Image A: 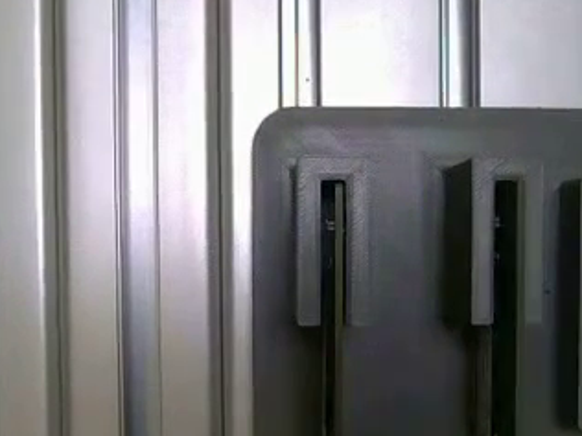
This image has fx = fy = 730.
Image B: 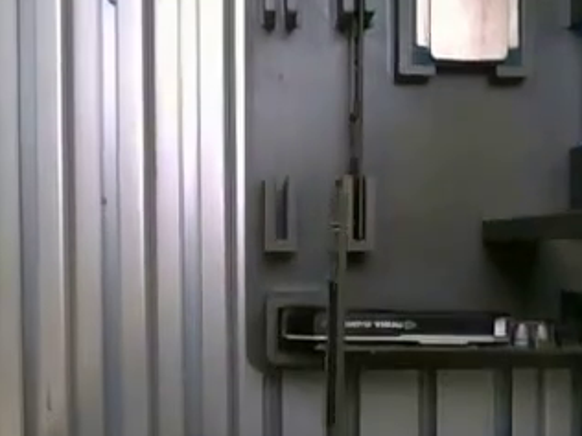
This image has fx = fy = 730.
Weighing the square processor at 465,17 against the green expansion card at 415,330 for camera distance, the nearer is the green expansion card.
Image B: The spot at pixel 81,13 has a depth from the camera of three hundred sixty-four millimetres.
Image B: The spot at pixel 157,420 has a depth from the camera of three hundred fifty-four millimetres.
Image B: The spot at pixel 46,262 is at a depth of three hundred fifty-four millimetres.
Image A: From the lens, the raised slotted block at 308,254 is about one hundred forty-nine millimetres away.
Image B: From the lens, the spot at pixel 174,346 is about three hundred fifty-seven millimetres away.
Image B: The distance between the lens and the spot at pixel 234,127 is three hundred sixty-five millimetres.
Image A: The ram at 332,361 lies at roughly one hundred fifty-nine millimetres from the camera.
